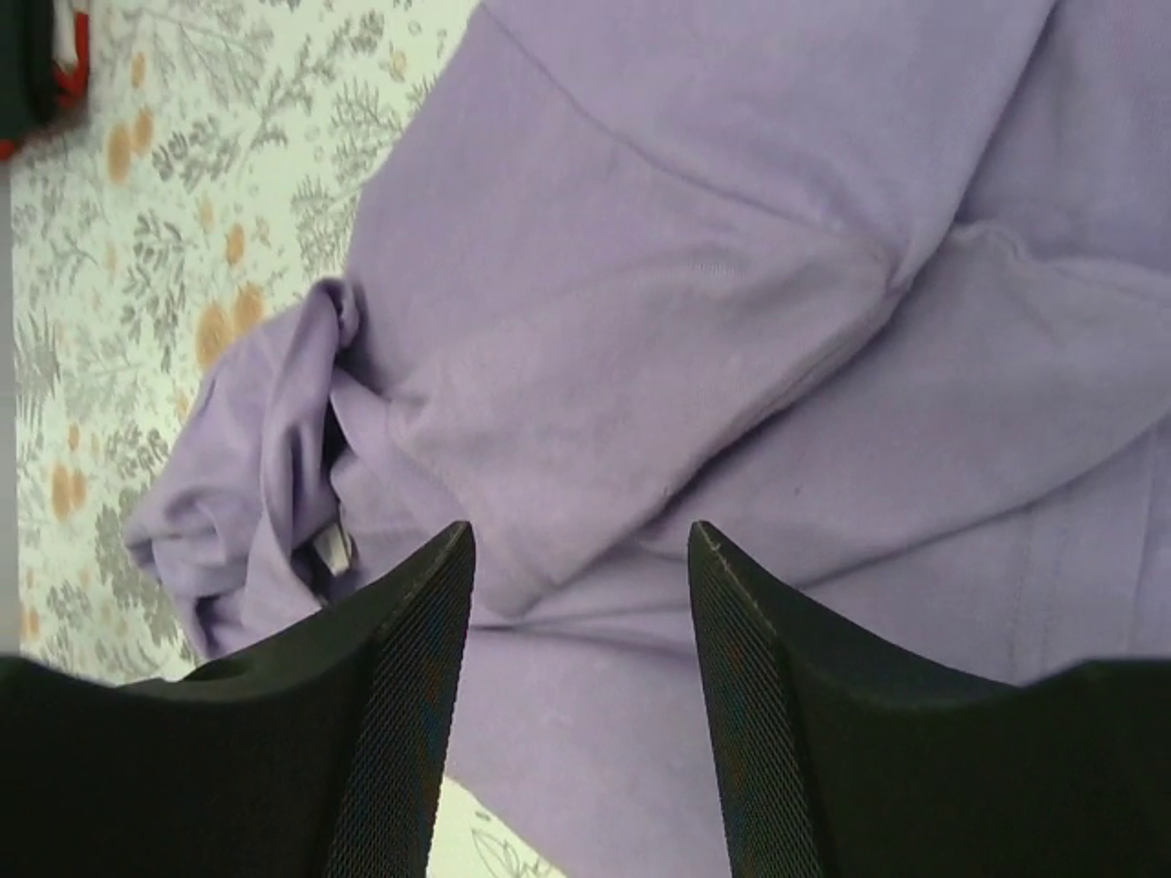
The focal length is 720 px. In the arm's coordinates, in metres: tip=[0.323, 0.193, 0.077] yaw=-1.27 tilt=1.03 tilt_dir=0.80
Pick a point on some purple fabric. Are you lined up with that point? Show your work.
Purple fabric: pixel (794, 273)
Spot straight below the gripper: (704, 517)
Error right in the picture ≈ 0.032 m
Error up in the picture ≈ 0.057 m
Picture right, in the arm's axes = (cos(yaw), sin(yaw)) = (cos(-1.27), sin(-1.27)) = (0.296, -0.955)
Picture up, in the arm's axes = (-sin(yaw), cos(yaw)) = (0.955, 0.296)
Move = error right × picture right + error up × picture up = 0.032 × (0.296, -0.955) + 0.057 × (0.955, 0.296) = (0.064, -0.014) m
Target = tip + move = (0.323, 0.193) + (0.064, -0.014) = (0.387, 0.179) m
Distance to move = √(0.064² + (-0.014)²) = 0.066 m
Lined up (within 0.02 m)? 0.066 ≥ 0.02, so no
